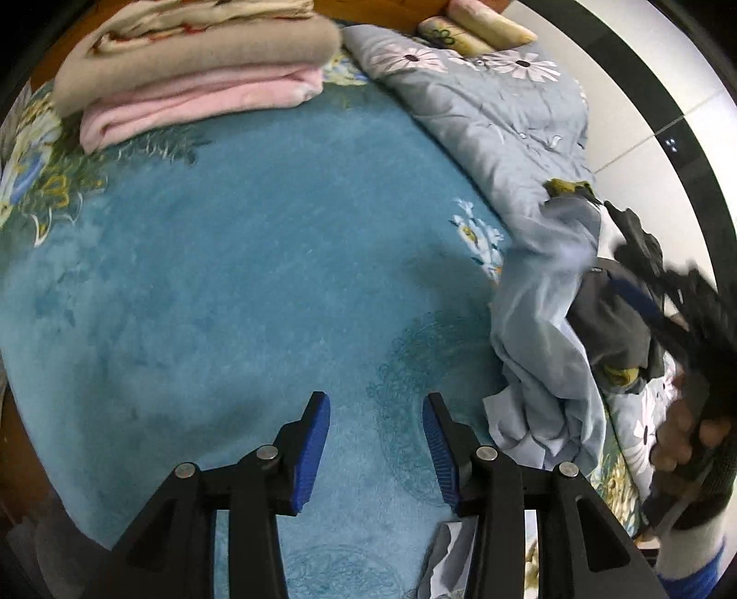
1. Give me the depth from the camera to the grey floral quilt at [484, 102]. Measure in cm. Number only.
37.9
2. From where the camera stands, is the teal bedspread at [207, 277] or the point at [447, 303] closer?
teal bedspread at [207, 277]
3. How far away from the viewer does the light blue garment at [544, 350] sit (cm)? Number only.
19.7
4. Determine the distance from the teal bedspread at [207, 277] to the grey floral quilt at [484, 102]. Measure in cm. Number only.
54.3
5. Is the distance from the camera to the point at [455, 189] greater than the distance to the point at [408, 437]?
Yes
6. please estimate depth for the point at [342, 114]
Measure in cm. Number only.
29.8
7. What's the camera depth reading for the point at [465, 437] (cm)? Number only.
8.7
